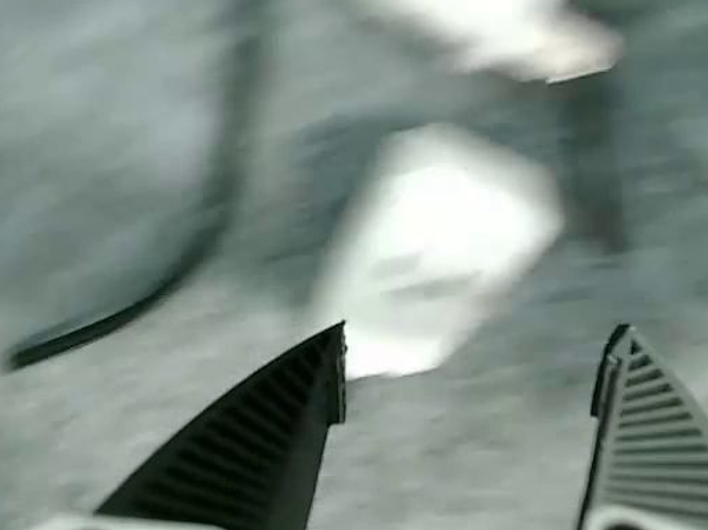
The distance between the camera and the spot at pixel (336, 511) comes out to 19.5 centimeters.
The distance between the camera and the spot at pixel (596, 101) comes out to 12.1 centimeters.
The distance between the camera and the spot at pixel (145, 32) comes out to 11.5 centimeters.
